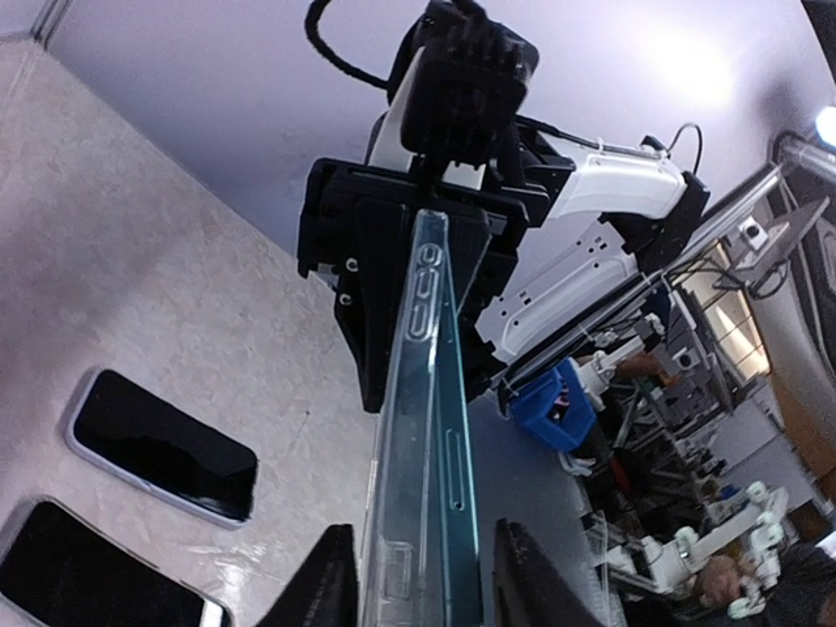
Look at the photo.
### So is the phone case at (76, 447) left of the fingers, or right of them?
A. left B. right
A

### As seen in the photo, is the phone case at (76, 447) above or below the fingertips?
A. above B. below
A

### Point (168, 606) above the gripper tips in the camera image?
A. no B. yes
A

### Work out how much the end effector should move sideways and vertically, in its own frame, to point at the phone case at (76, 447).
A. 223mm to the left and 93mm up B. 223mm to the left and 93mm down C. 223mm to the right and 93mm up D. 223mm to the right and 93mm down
B

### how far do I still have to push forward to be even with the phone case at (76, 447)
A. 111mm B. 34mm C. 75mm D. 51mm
A

